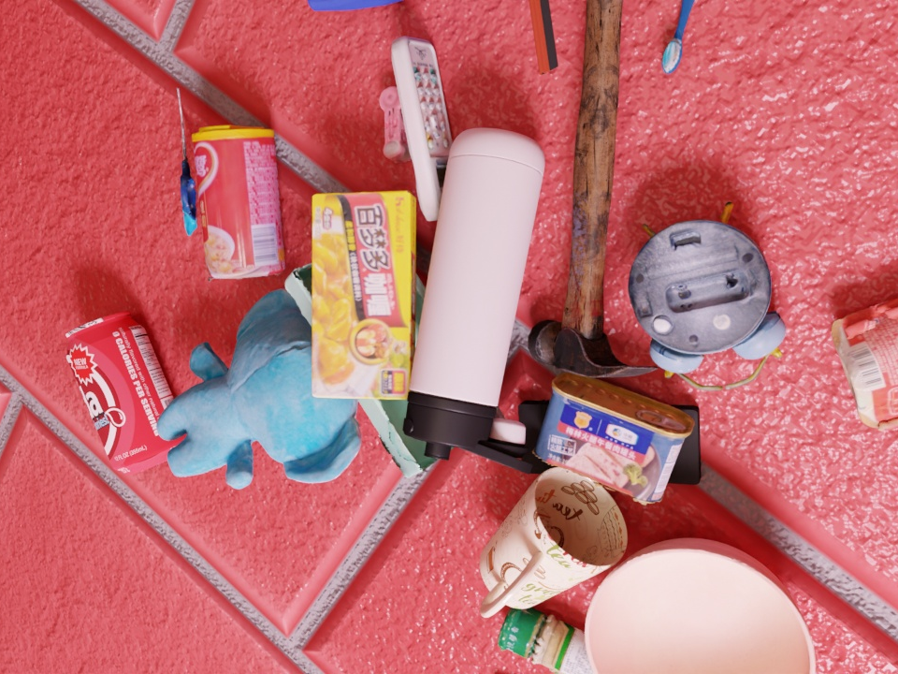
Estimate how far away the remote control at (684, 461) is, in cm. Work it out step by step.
Edge pixels: (523, 445), (700, 451)
Real size across the line of sight: about 13.3 cm
Size in pixels = sqrt((700 - 523)^2 + (451 - 445)^2) = 177 px
Focal length: about 860 px
Depth = focal length * real size / size in pixels = 860 * 13.3 / 177 = 64.6 cm
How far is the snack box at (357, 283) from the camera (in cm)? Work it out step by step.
Edge pixels: (364, 192), (364, 398)
Real size across the line of sight: about 15.3 cm
Size in pixels = 398 - 192 = 206 px
Depth = focal length * real size / size in pixels = 860 * 15.3 / 206 = 63.9 cm
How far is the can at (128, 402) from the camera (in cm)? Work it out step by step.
Edge pixels: (96, 318), (155, 464)
Real size across the line of sight: about 14.8 cm
Size in pixels = sqrt((155 - 96)^2 + (464 - 318)^2) = 157 px
Depth = focal length * real size / size in pixels = 860 * 14.8 / 157 = 81.1 cm
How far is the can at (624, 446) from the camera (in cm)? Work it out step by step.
Edge pixels: (546, 414), (676, 462)
Real size across the line of sight: about 9.9 cm
Size in pixels = sqrt((676 - 546)^2 + (462 - 414)^2) = 139 px
Depth = focal length * real size / size in pixels = 860 * 9.9 / 139 = 61.3 cm
